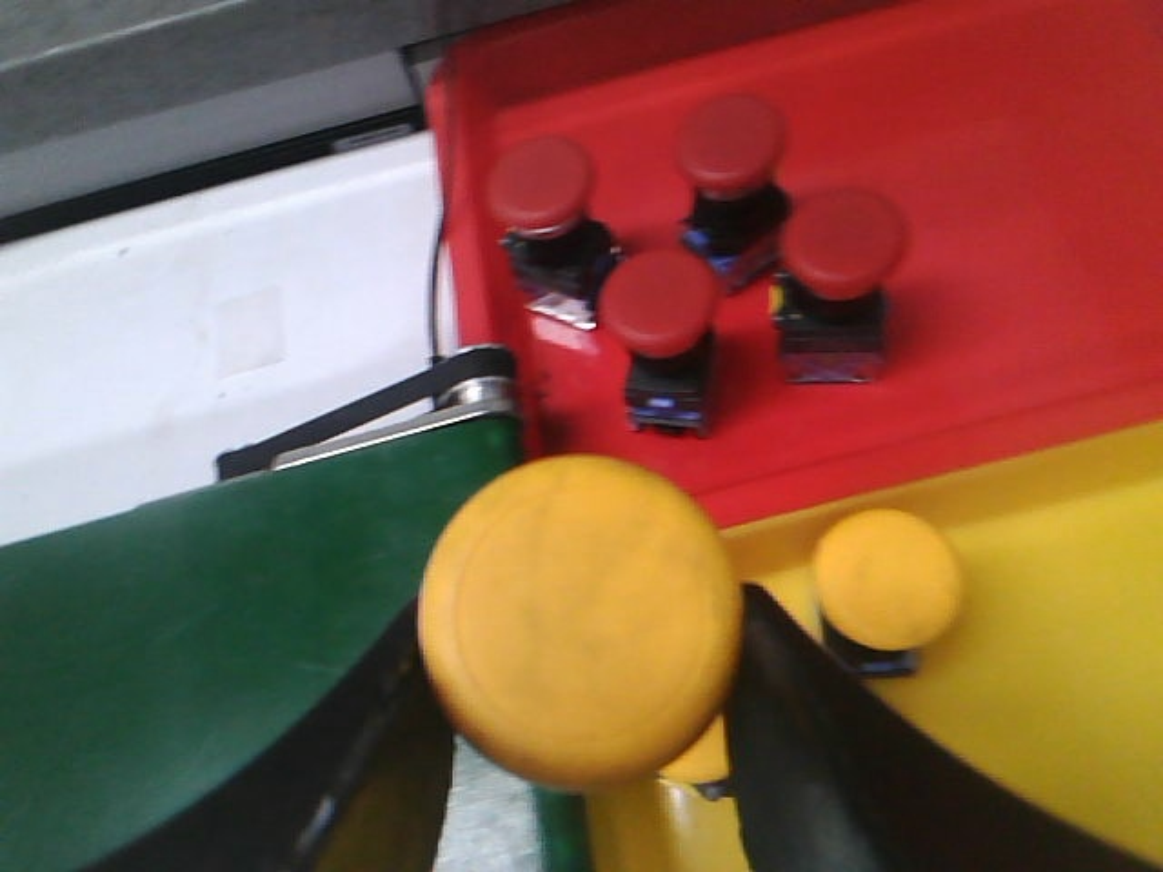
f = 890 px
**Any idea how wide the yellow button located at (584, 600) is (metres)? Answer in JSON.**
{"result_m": 0.036}

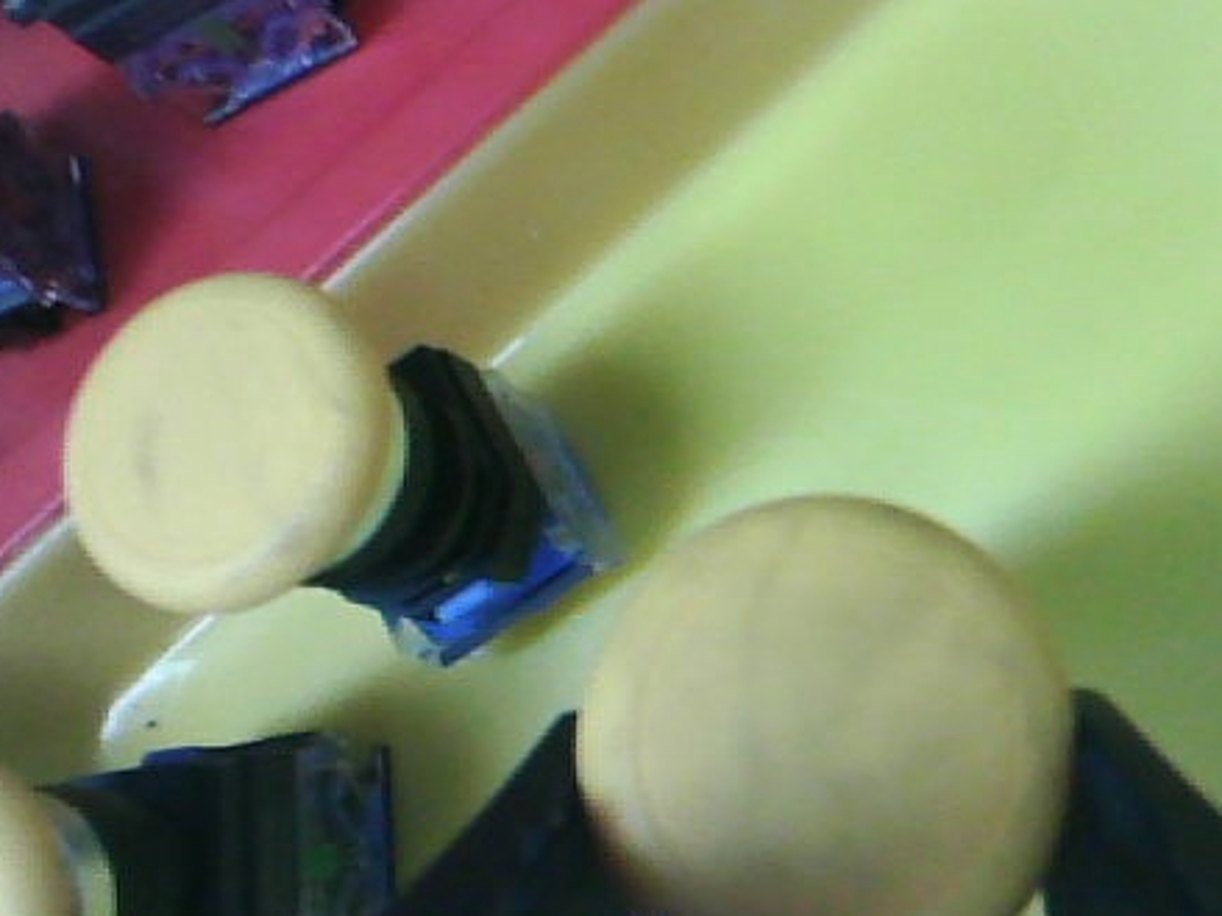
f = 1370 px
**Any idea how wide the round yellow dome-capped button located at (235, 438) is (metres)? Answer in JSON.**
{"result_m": 0.038}

